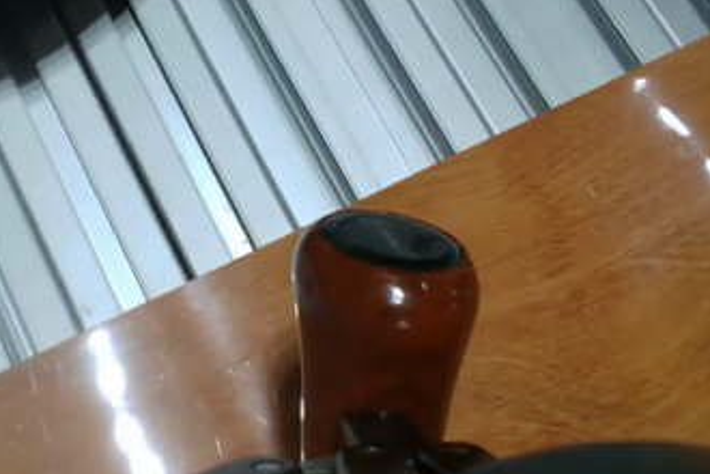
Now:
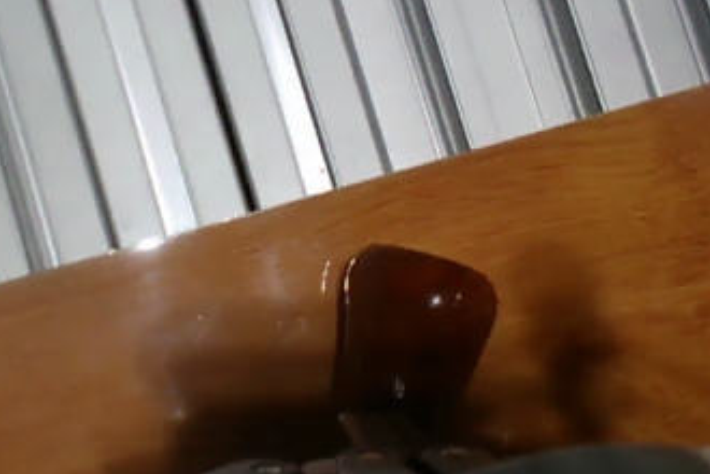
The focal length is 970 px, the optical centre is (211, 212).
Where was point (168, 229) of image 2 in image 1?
[124, 307]
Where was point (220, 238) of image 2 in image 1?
[168, 306]
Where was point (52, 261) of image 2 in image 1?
[28, 353]
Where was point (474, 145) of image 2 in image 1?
[360, 196]
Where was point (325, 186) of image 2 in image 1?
[247, 250]
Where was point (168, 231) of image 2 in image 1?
[124, 309]
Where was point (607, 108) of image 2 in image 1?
[458, 151]
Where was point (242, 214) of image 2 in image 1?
[183, 283]
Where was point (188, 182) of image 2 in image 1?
[134, 267]
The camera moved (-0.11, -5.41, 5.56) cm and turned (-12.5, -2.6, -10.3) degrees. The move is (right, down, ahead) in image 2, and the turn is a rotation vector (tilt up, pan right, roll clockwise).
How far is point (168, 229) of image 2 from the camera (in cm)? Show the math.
Same point in image 1: (124, 307)
Lens distortion: small
Corrected for the turn = (124, 307) rotated by (12.5, 2.6, 10.3) degrees = (171, 82)
Parallax in y = 82 − 229 = -147 px
Pixels from centre = 82 − 212 = -130 px
Depth = (focal length × move down − pixels from centre × move ahead) ÷ parallax = (970 × (-5.41) − (-130) × 5.56) ÷ (-147) = (-5247.7 − (-722.8)) ÷ (-147) = -4524.9 ÷ (-147) = 30.8 cm
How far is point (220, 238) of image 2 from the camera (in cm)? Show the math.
Same point in image 1: (168, 306)
Lens distortion: small
Corrected for the turn = (168, 306) rotated by (12.5, 2.6, 10.3) degrees = (215, 89)
Parallax in y = 89 − 238 = -149 px
Pixels from centre = 89 − 212 = -123 px
Depth = (focal length × move down − pixels from centre × move ahead) ÷ parallax = (970 × (-5.41) − (-123) × 5.56) ÷ (-149) = (-5247.7 − (-683.88)) ÷ (-149) = -4563.82 ÷ (-149) = 30.6 cm
